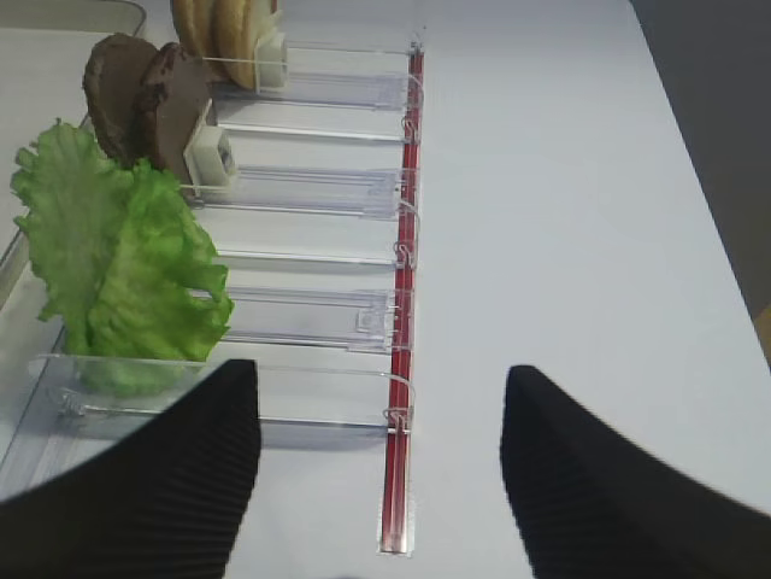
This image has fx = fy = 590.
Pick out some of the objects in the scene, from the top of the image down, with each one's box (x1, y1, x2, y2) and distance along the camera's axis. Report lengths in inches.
1. bread bun slice: [171, 0, 229, 81], 15.7 in
2. bread bun slice: [214, 0, 273, 90], 15.5 in
3. green lettuce leaf: [12, 123, 234, 396], 11.0 in

